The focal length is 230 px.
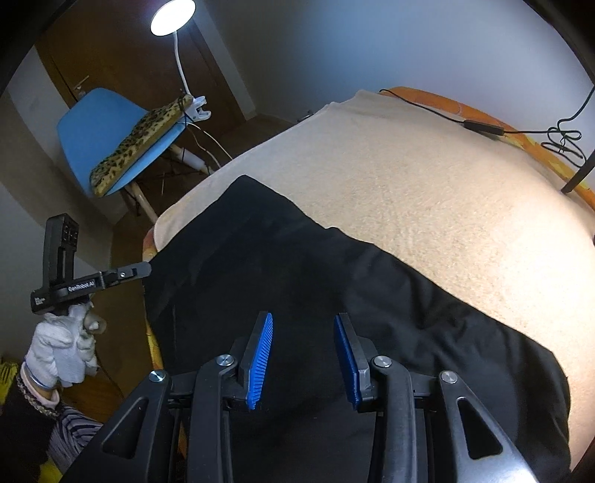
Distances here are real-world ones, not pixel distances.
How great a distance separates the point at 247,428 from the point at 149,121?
849 millimetres

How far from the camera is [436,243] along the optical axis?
0.169 metres

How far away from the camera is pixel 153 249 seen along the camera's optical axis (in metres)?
0.303

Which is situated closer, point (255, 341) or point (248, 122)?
point (255, 341)

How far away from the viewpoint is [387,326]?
5.52 inches

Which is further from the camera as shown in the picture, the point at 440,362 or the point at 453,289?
the point at 453,289

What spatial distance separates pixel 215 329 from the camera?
0.178 metres

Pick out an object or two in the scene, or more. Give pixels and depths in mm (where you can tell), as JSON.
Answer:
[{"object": "blue chair", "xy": [97, 123]}, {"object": "black pants", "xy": [297, 268], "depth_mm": 177}, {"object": "leopard-print cushion", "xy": [137, 137]}, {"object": "lit lamp", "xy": [172, 16]}]

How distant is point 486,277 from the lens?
0.456 feet

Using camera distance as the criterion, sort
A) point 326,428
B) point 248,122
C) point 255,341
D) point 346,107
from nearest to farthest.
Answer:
point 255,341, point 326,428, point 346,107, point 248,122

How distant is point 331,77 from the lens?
1.838ft

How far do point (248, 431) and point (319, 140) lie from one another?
1.160ft

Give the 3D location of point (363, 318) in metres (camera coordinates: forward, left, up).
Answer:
(0.146, -0.041, -0.041)

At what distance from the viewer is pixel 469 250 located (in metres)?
0.155

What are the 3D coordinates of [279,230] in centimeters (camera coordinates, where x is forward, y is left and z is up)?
(21.0, 2.0, 2.5)

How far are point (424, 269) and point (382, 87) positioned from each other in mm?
538

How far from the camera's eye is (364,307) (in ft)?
0.488

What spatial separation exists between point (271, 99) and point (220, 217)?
3.723ft
